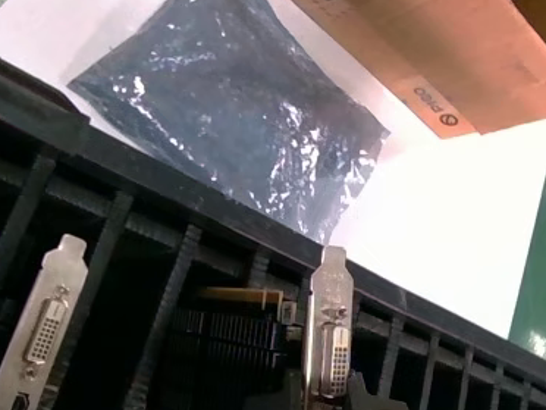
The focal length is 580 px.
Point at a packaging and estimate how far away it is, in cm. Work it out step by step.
Position in the image: (212, 90)
Edges: (153, 17), (342, 212)
Span in pixels = √((342 - 153)² + (212 - 17)²) = 272 px
Actual span ≈ 22.8 cm
Depth = focal length · actual span / span in pixels = 580 · 22.8 / 272 = 48.6 cm
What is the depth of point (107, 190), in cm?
25.3
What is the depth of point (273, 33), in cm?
50.1
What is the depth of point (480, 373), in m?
0.406
